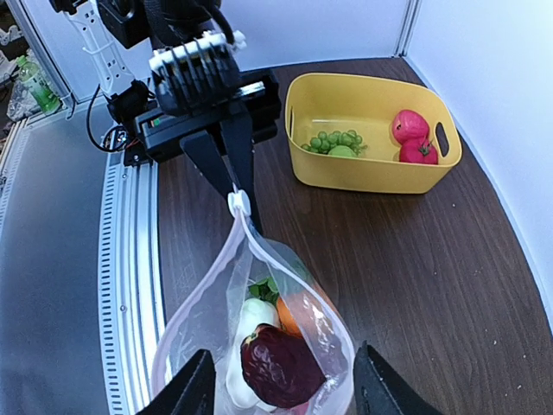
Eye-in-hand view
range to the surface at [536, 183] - 43.4 centimetres
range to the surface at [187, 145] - 17.0 centimetres
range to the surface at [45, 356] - 37.3 centimetres
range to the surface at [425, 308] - 42.7 centimetres
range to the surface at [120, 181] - 55.1 centimetres
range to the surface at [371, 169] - 44.4 centimetres
